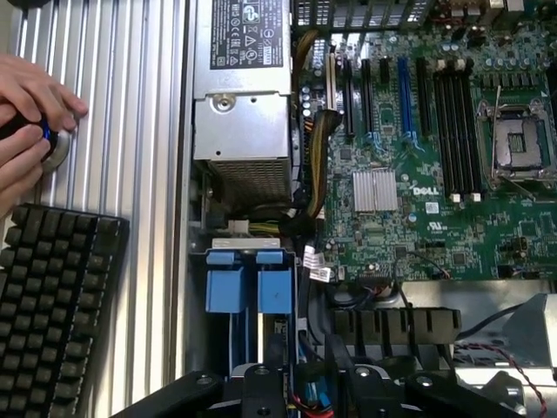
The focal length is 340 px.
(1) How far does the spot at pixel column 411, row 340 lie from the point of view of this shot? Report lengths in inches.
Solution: I'd say 10.4 in.
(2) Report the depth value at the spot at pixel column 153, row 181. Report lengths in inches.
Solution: Looks like 15.8 in.
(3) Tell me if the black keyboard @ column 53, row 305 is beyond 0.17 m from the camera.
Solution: yes
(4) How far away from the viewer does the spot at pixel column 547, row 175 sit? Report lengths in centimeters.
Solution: 34.8 cm or so.
